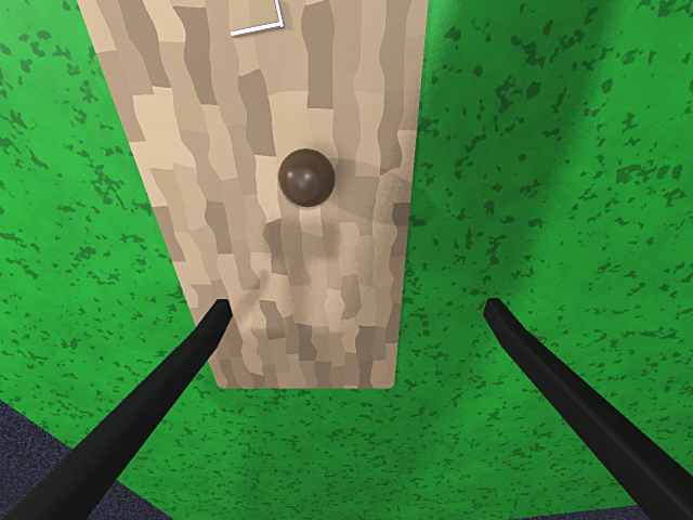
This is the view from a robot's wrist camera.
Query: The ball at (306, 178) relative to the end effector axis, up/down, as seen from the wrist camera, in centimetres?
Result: 1.7 centimetres up
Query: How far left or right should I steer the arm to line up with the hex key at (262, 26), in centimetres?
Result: 5.9 centimetres to the left
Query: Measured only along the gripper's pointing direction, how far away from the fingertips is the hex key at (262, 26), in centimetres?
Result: 15.7 centimetres
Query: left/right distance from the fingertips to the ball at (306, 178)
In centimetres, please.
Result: 3.2 centimetres to the left
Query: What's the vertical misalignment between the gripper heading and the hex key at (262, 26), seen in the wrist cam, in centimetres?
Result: 10.5 centimetres up
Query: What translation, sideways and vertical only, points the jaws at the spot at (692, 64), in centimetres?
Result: 23.4 centimetres to the right, then 8.4 centimetres up
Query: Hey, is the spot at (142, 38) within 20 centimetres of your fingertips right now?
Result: nope
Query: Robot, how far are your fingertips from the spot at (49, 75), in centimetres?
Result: 28.3 centimetres
